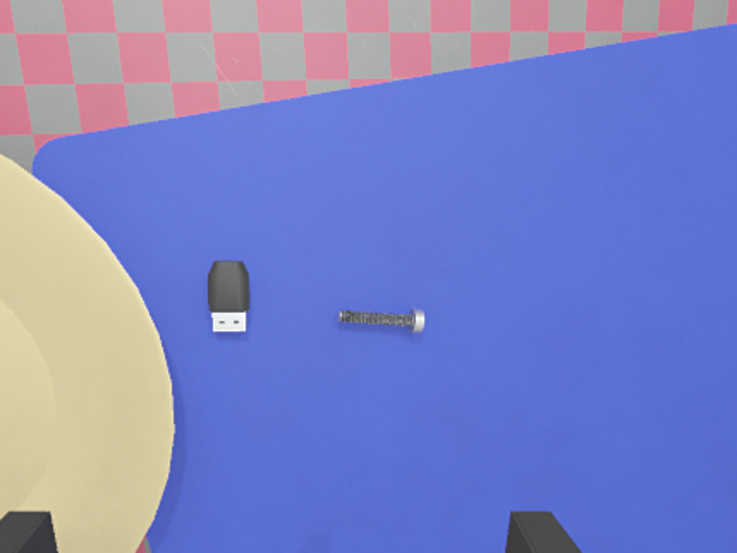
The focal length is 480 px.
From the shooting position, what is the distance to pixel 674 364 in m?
0.272

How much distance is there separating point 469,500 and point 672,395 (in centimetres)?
12.6

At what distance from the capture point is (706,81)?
254mm

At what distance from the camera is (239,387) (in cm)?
21.8

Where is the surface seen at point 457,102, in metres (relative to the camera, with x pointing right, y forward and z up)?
(0.039, 0.226, 0.077)

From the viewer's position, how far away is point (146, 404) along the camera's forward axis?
0.194 m

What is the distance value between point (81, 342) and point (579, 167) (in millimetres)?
239

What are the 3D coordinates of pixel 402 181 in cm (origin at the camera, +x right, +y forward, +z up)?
(1.4, 22.5, 4.2)

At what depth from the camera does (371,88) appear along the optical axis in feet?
0.710

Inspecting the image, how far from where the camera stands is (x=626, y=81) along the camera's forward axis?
0.244 meters

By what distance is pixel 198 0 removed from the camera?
0.650ft

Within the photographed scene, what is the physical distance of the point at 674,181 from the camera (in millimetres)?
257
